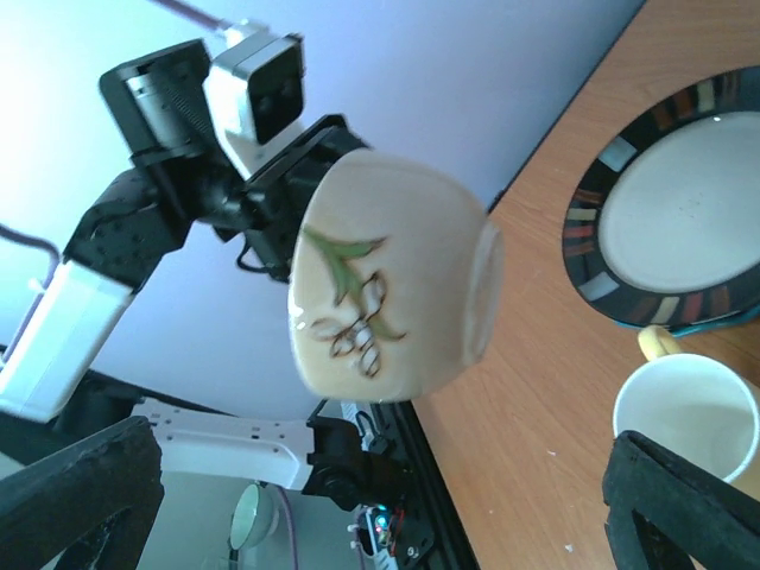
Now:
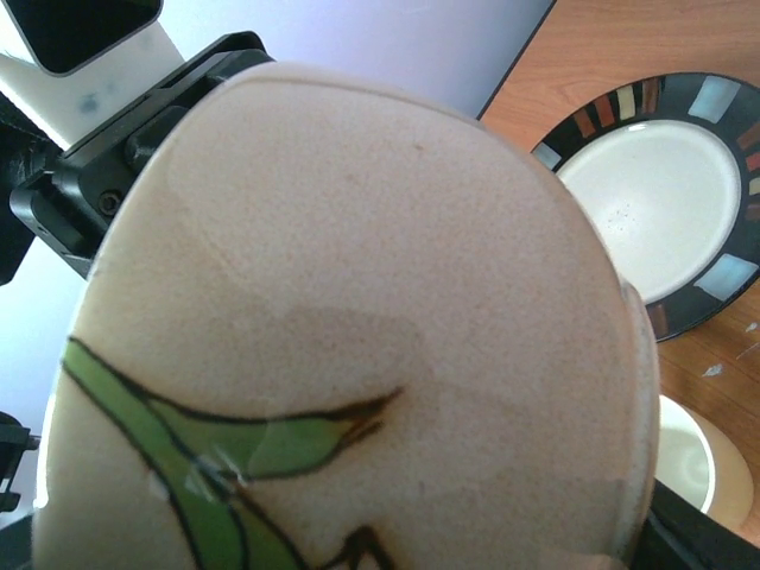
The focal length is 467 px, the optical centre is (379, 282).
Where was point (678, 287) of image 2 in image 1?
[746, 270]
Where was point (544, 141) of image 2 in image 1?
[621, 136]
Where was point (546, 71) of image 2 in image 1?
[630, 71]
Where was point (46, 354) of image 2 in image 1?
[158, 316]
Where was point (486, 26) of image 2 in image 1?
[571, 28]
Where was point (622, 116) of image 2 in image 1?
[701, 109]
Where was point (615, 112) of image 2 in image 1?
[694, 105]
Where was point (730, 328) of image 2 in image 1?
out of view
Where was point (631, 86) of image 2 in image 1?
[711, 79]
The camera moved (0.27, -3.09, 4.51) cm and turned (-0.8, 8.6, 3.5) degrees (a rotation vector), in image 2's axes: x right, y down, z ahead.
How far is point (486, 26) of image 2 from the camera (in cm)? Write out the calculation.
In image 1: (571, 28)
Lens distortion: small
Without the rotation = (571, 28) rotated by (0.8, -8.6, -3.5) degrees = (479, 23)
Disparity in x = 479 − 486 = -7 px, too small to triangulate
Estimated depth ≈ 66.1 cm
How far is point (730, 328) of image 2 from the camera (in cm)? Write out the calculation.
In image 1: out of view, so can't triangulate
Estimated depth ≈ 32.5 cm
